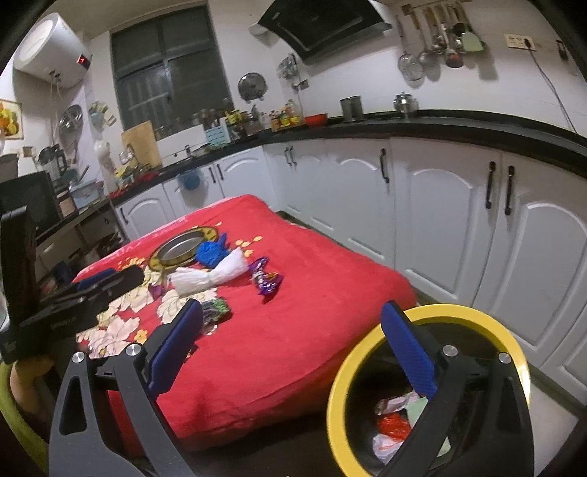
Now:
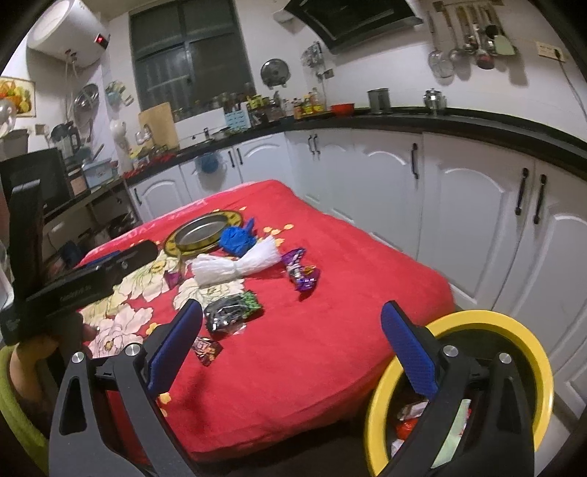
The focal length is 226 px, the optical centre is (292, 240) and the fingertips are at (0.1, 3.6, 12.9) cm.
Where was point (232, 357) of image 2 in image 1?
[205, 354]
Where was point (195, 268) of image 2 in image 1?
[174, 280]
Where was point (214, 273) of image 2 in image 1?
[191, 284]
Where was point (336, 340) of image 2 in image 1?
[294, 336]
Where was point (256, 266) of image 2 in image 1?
[226, 275]
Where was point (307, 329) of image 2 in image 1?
[268, 328]
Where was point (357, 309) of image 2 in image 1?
[314, 308]
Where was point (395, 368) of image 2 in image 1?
[352, 361]
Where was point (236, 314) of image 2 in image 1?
[208, 317]
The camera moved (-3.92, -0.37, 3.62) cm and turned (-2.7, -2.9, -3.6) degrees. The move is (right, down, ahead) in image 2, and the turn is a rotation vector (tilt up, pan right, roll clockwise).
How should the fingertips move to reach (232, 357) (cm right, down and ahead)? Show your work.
Same point in image 1: (205, 354)
Lens distortion: too large to triangulate
Estimated depth ≈ 21.7 cm
Right of the camera ≈ -6.5 cm
Down from the camera ≈ 12.7 cm
From the fingertips = (right, down, depth) − fingertips = (-6.5, 12.7, 21.7) − (0.1, 3.6, 12.9) = (-6.6, 9.1, 8.8) cm
Would closing now pinch that exact spot? no
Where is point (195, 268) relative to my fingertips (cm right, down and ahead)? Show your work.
Same point in image 1: (174, 280)
Lens distortion: too large to triangulate
Estimated depth ≈ 31.8 cm
Right of the camera ≈ -14.6 cm
Down from the camera ≈ 4.2 cm
From the fingertips = (right, down, depth) − fingertips = (-14.6, 4.2, 31.8) − (0.1, 3.6, 12.9) = (-14.7, 0.6, 18.9) cm
Would closing now pinch that exact spot? no
